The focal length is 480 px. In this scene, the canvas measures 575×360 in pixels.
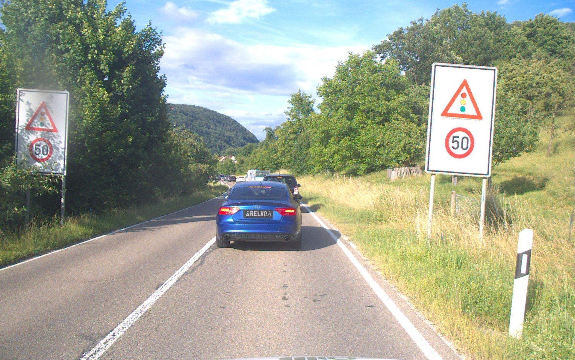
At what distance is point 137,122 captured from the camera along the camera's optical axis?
60.4 feet

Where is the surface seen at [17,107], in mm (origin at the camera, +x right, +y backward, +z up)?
(-6685, -11785, 1610)

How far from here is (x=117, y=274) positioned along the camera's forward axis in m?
7.43

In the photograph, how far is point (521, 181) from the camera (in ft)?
87.9

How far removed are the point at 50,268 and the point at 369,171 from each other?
147ft

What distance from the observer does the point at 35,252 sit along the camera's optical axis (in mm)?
9196

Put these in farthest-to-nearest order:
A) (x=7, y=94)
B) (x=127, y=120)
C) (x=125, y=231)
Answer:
(x=127, y=120)
(x=7, y=94)
(x=125, y=231)

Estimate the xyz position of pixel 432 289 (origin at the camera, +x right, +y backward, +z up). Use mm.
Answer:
(1831, -6325, -1403)

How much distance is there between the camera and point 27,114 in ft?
39.4

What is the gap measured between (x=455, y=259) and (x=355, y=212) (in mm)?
10410

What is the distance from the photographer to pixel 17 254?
8597 millimetres

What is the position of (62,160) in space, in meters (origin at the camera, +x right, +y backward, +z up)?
(-5.75, -12.08, 0.40)

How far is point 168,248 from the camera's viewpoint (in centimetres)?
1016

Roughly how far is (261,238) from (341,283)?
105 inches

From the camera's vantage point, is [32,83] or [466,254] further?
[32,83]

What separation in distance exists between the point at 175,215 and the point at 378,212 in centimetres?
769

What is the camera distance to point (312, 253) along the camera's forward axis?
31.8 feet

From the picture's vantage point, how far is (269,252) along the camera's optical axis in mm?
9747

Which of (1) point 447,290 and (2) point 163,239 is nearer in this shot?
(1) point 447,290

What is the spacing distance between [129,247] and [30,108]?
185 inches

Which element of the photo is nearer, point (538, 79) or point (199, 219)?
point (199, 219)

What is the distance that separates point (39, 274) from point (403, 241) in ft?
20.9

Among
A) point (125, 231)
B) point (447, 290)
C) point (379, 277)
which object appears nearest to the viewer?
point (447, 290)
